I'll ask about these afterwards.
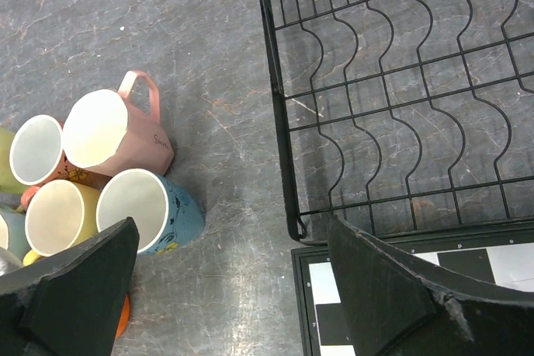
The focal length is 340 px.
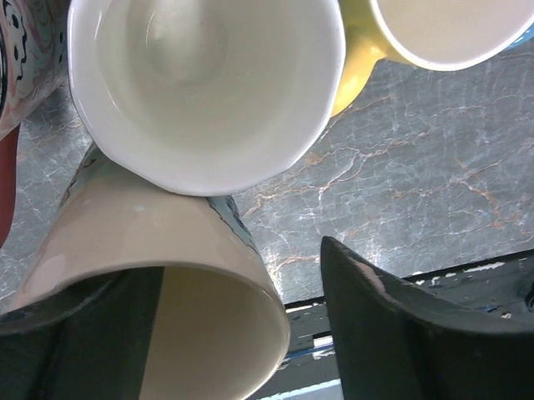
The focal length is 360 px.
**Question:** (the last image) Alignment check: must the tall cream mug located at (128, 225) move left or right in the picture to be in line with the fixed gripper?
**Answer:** right

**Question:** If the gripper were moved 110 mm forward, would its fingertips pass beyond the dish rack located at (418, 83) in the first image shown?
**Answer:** No.

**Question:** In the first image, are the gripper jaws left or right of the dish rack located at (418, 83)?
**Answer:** left

